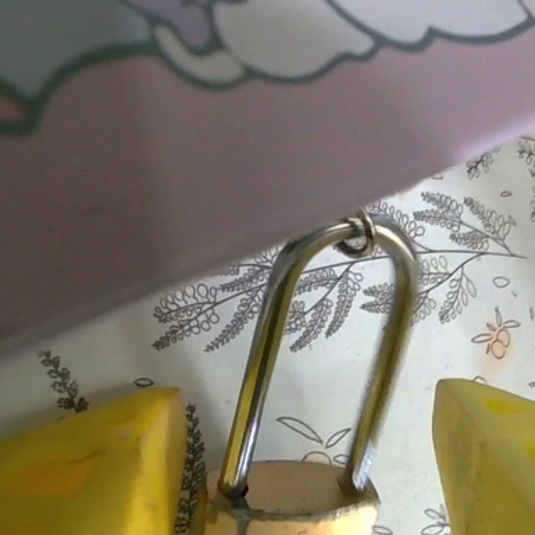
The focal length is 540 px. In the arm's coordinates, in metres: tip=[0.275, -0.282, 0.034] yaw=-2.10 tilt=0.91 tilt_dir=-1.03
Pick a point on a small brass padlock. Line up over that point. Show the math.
Small brass padlock: pixel (264, 502)
Spot straight below the gripper: (260, 407)
Gap right in the picture ~ -0.007 m
Gap up in the picture ~ -0.014 m
Picture right, in the arm's axes = (cos(yaw), sin(yaw)) = (cos(-2.10), sin(-2.10)) = (-0.505, -0.863)
Picture up, in the arm's axes = (-sin(yaw), cos(yaw)) = (0.863, -0.505)
Move = gap right * picture right + gap up * picture up = -0.007 * (-0.505, -0.863) + (-0.014) * (0.863, -0.505) = (-0.009, 0.013) m
Target = tip + move = (0.275, -0.282) + (-0.009, 0.013) = (0.266, -0.269) m
Distance to move = sqrt((-0.009)**2 + 0.013**2) = 0.016 m
Lined up before the move (within 0.02 m)? 0.016 < 0.02, so yes
